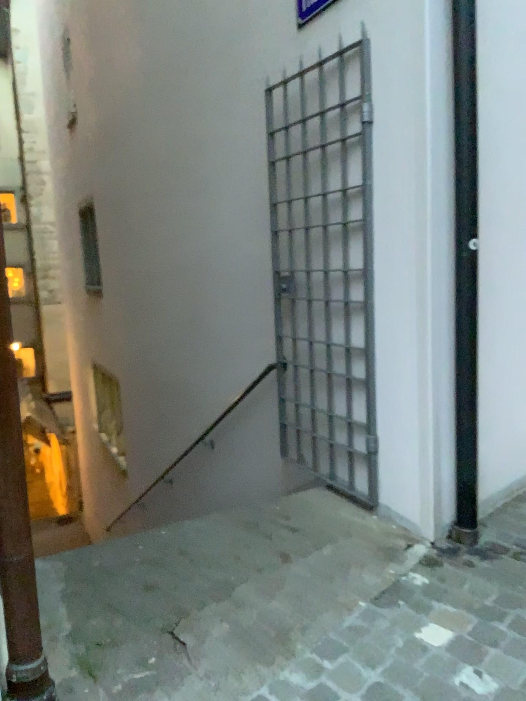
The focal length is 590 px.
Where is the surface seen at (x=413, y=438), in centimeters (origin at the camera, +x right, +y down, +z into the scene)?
(65, 41, 252)

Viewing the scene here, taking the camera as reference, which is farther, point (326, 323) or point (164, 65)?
point (164, 65)

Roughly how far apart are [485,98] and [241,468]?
9.90 feet

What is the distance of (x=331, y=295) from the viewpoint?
3029 mm

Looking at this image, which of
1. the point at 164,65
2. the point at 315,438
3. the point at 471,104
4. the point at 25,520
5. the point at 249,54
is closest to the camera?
the point at 25,520

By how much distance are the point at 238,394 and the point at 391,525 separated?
6.33ft

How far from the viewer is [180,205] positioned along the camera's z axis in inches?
194

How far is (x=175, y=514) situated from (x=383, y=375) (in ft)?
8.39

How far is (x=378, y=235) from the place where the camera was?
2.62 m

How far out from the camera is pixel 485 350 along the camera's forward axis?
101 inches

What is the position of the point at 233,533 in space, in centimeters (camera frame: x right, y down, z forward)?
(-13, 86, 265)

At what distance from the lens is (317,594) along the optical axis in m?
2.15

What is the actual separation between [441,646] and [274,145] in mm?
2669

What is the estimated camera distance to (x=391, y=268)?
8.33 feet

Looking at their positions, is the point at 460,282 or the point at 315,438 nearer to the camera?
the point at 460,282

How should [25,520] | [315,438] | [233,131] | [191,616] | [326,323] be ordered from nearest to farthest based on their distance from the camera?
[25,520]
[191,616]
[326,323]
[315,438]
[233,131]

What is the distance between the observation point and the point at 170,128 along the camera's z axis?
4.93m

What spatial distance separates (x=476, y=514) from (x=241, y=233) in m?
2.37

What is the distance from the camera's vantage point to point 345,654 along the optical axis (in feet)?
5.98

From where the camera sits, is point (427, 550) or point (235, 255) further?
point (235, 255)

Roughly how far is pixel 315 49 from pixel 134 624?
8.86 ft

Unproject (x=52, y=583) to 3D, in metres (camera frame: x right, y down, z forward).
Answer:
(-0.81, 0.93, 2.27)

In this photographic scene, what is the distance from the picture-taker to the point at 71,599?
7.09 feet
